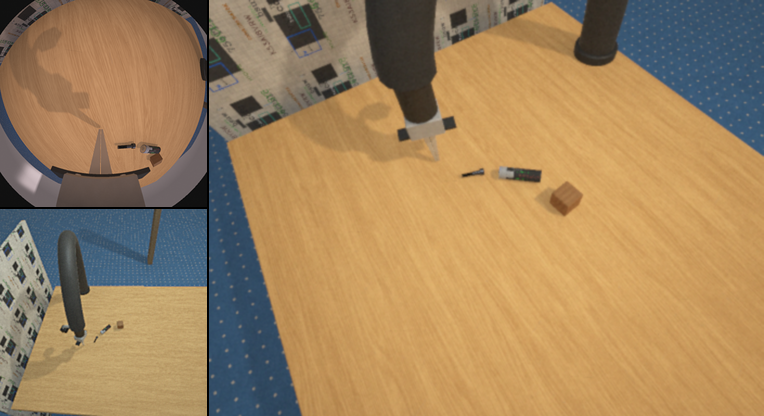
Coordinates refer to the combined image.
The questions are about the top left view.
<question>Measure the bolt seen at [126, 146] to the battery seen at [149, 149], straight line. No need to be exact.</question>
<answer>0.06 m</answer>
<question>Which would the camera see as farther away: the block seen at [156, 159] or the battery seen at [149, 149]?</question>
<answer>the block</answer>
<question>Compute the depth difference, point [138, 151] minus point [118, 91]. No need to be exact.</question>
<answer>0.05 m</answer>
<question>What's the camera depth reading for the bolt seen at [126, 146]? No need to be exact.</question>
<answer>0.14 m</answer>
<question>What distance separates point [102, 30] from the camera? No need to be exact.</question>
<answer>0.08 m</answer>
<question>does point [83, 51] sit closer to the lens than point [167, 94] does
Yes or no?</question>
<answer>yes</answer>
